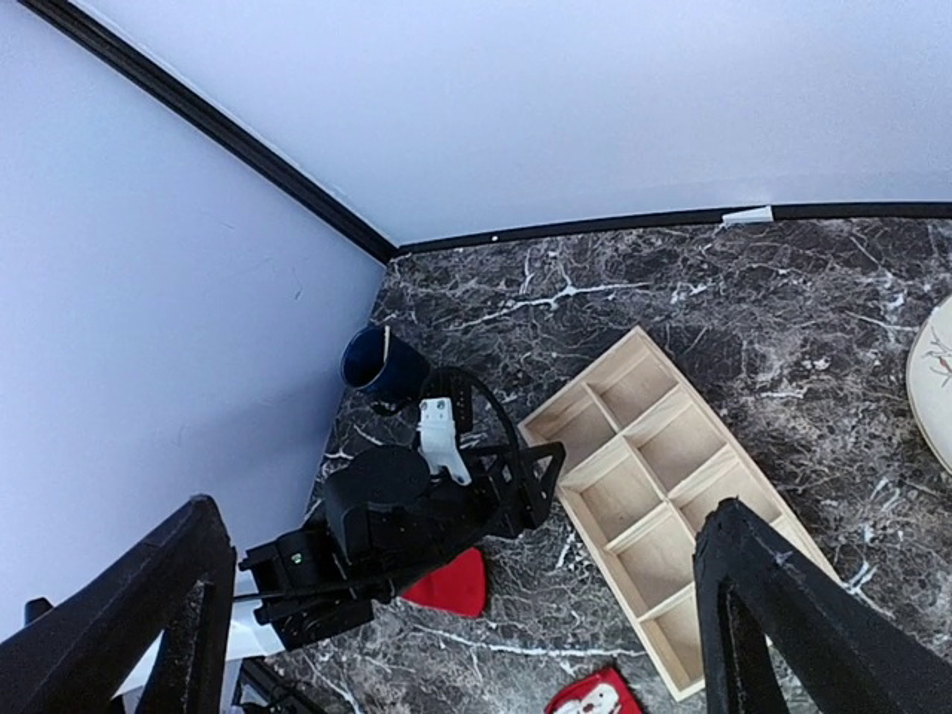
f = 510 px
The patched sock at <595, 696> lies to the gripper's right.
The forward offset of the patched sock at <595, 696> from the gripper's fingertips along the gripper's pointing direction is 9.8 centimeters.
